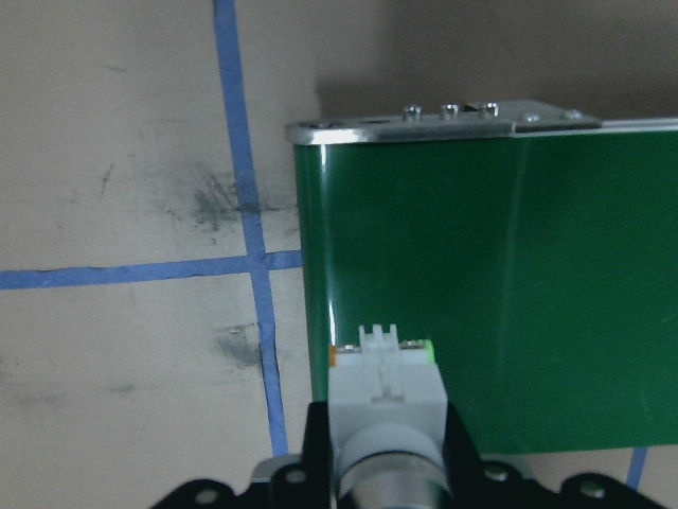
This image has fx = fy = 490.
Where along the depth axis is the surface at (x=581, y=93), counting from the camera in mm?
239

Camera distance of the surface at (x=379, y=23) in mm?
224

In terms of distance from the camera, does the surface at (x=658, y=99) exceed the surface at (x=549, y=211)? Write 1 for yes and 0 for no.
1

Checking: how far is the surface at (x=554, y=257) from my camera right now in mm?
193

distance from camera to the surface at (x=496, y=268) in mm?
194

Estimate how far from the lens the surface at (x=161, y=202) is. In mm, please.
252

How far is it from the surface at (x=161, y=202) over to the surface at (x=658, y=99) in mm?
255

